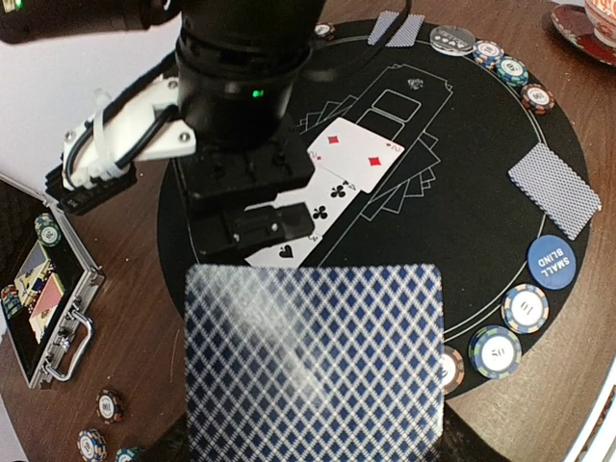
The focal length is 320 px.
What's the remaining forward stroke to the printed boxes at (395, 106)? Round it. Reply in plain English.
For the fingertips to be even with the printed boxes at (395, 106), the arm must advance 29 cm.

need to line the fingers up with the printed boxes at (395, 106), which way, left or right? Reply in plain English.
To bring the tool in line with the printed boxes at (395, 106), nudge it right.

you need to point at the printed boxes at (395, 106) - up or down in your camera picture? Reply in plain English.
Judging by the wrist camera, the tool tip reaches alignment with the printed boxes at (395, 106) by moving up.

